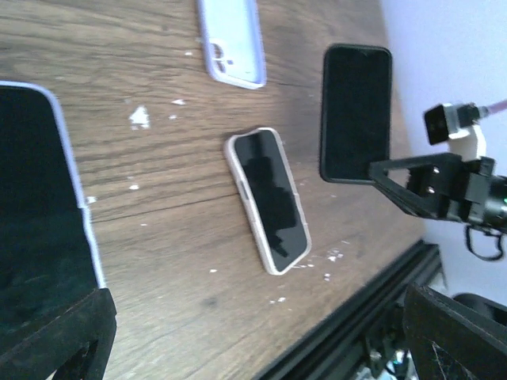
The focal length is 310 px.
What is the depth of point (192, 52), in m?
0.299
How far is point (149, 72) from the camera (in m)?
0.264
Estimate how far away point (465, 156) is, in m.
0.322
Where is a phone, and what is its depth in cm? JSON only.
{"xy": [256, 157], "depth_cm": 32.4}
